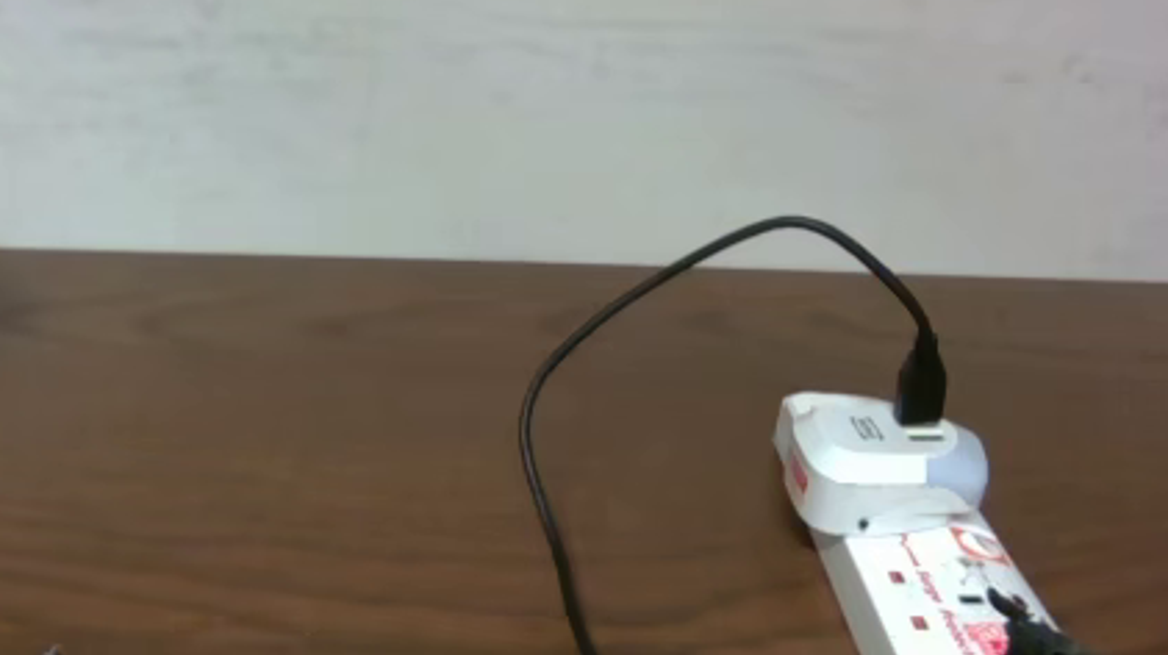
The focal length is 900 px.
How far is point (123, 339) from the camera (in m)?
0.507
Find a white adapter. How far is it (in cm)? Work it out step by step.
Position in the image: (886, 484)
Endpoints: (850, 630), (1010, 561)
Size in pixels = sqrt((1010 - 850)**2 + (630 - 561)**2) = 174 px
Actual size ~ 6.1 cm
Depth = focal length * actual size / size in pixels = 900 * 6.1 / 174 = 31.6 cm
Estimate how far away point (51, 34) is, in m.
0.535
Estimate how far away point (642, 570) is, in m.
0.353
